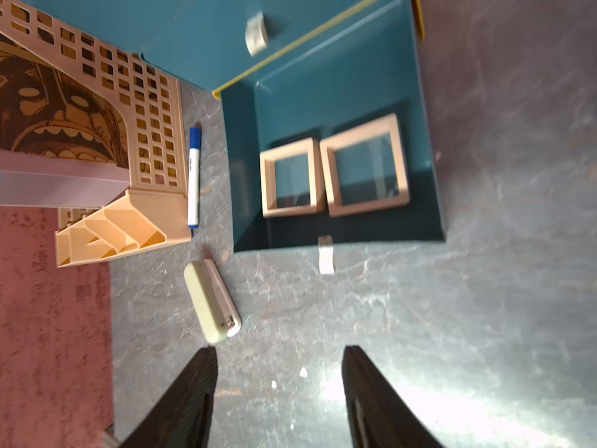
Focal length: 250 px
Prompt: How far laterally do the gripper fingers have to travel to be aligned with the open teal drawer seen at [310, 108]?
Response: Roughly 36 mm to the right for the open teal drawer seen at [310, 108].

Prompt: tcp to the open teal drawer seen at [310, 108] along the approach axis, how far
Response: Roughly 230 mm ahead of the tips.

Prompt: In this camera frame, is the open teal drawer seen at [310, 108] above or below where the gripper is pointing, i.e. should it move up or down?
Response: It has to go up to point at the open teal drawer seen at [310, 108].

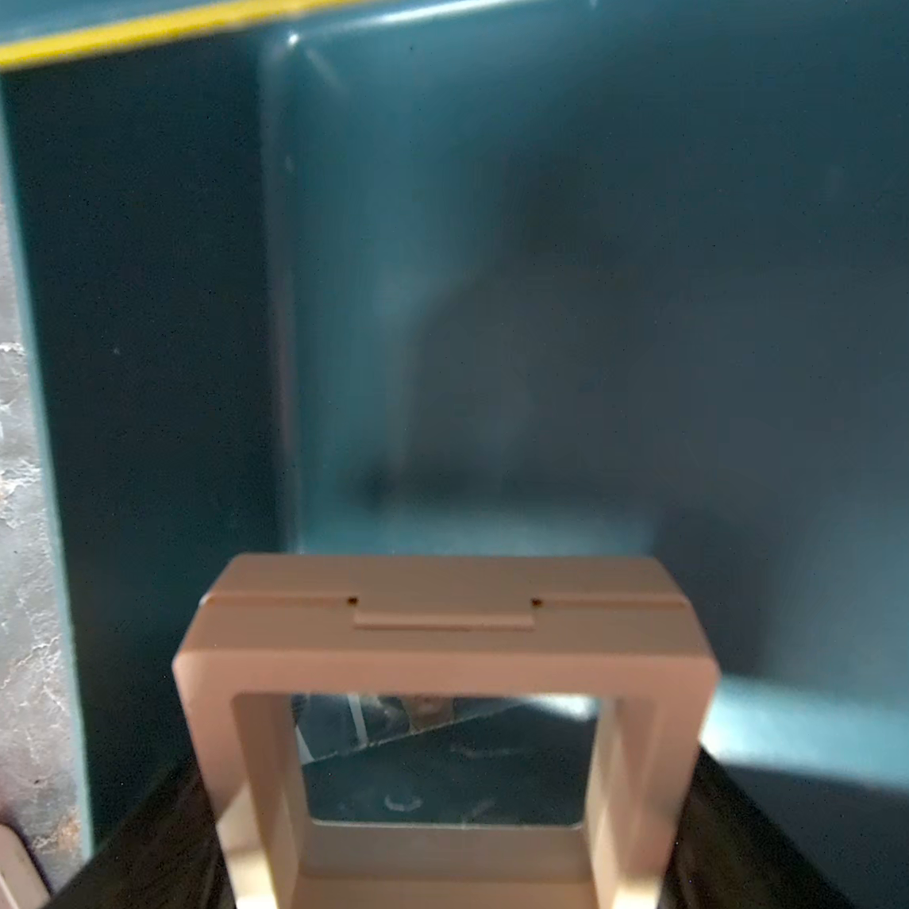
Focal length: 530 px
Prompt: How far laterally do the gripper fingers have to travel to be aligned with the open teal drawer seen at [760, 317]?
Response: Roughly 59 mm to the right for the open teal drawer seen at [760, 317].

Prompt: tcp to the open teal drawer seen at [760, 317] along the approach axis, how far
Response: Roughly 37 mm ahead of the tips.

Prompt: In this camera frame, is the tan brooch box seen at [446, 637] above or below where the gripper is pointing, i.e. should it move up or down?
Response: It has to go up to point at the tan brooch box seen at [446, 637].

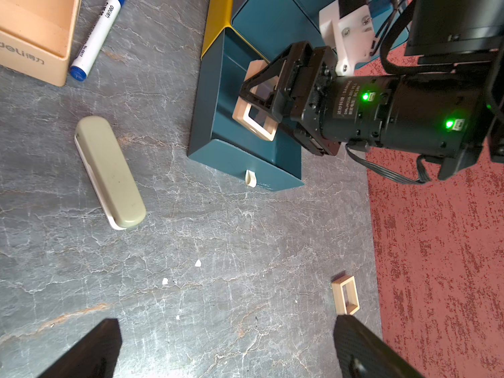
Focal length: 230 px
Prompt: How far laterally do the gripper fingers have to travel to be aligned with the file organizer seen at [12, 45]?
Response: Roughly 173 mm to the left for the file organizer seen at [12, 45].

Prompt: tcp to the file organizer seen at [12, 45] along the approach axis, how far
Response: Roughly 152 mm ahead of the tips.

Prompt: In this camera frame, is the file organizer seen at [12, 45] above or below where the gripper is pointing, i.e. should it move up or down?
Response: It has to go up to point at the file organizer seen at [12, 45].

